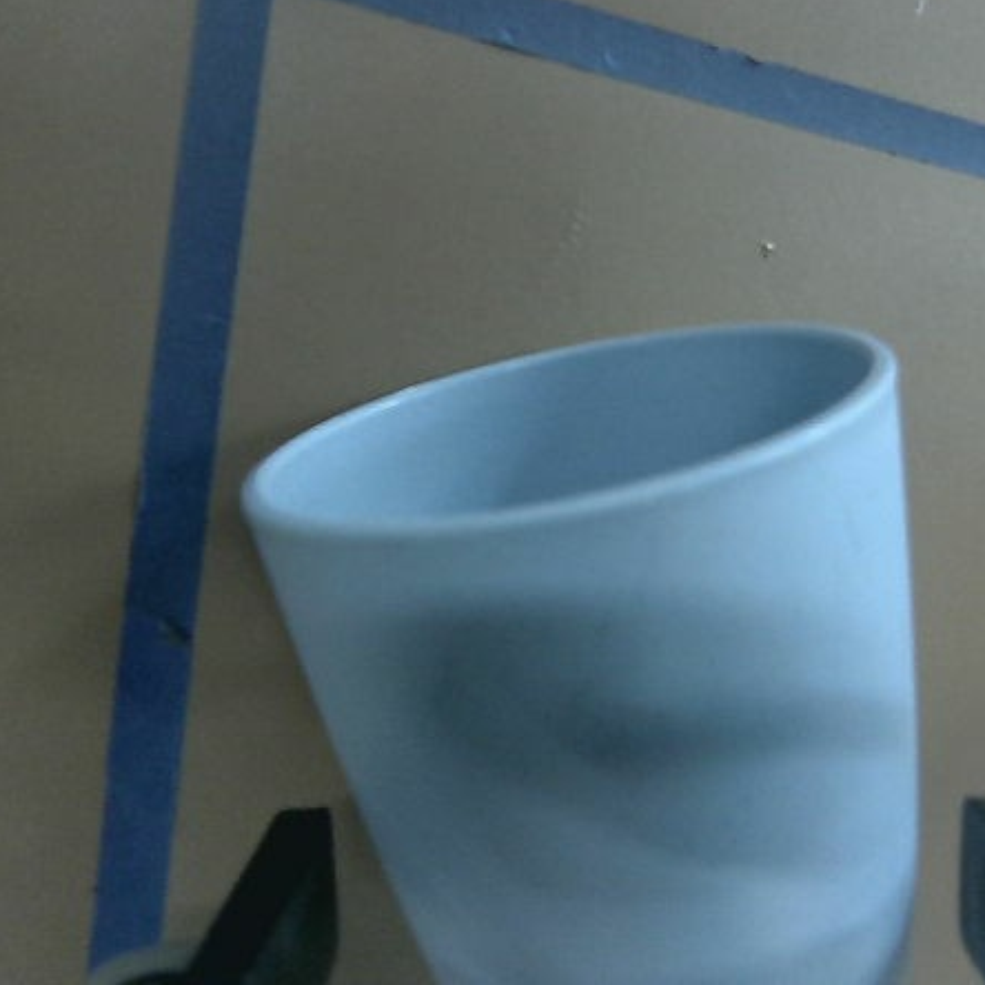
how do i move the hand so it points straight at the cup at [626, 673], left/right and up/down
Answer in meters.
Left by 0.004 m, up by 0.033 m.
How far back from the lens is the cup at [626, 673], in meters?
0.131 m.
